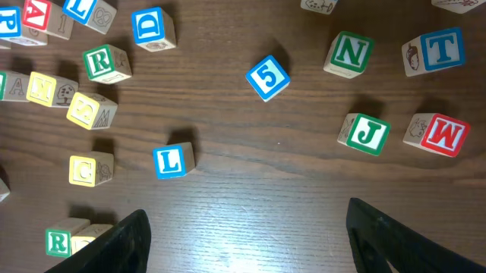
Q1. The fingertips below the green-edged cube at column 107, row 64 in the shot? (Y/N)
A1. Y

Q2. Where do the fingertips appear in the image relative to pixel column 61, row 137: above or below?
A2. Below

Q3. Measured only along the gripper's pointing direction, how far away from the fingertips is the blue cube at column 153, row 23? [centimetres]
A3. 17.9 cm

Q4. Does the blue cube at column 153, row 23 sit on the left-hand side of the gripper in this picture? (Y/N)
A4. Y

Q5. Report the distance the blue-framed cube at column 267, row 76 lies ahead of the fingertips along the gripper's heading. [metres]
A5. 0.149 m

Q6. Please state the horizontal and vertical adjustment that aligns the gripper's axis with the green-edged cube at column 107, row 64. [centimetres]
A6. Left 13.1 cm and up 3.5 cm

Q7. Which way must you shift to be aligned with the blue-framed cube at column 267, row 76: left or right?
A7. Right

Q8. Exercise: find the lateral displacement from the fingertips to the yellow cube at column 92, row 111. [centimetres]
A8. Left 14.9 cm

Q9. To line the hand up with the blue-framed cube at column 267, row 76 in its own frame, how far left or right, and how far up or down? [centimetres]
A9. Right 2.3 cm and up 2.8 cm

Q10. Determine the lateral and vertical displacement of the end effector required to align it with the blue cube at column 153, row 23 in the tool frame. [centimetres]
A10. Left 8.3 cm and up 7.2 cm

